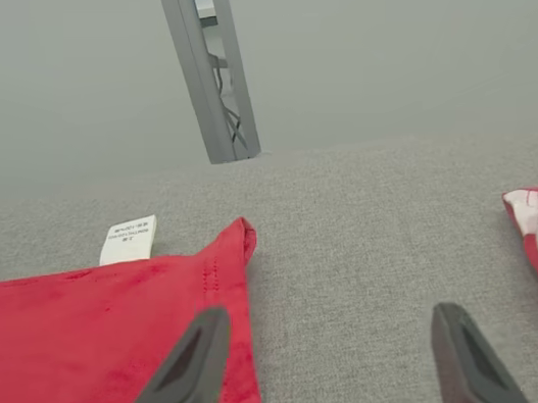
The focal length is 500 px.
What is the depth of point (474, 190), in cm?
29.5
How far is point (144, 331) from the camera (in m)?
0.21
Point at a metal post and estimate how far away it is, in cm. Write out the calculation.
Location: (193, 22)
Endpoints: (165, 18), (230, 4)
Size in pixels = √((230 - 165)² + (18 - 4)²) = 66 px
Real size ≈ 7.6 cm
Depth = focal length × real size / size in pixels = 500 × 7.6 / 66 = 57.6 cm
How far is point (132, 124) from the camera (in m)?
0.64
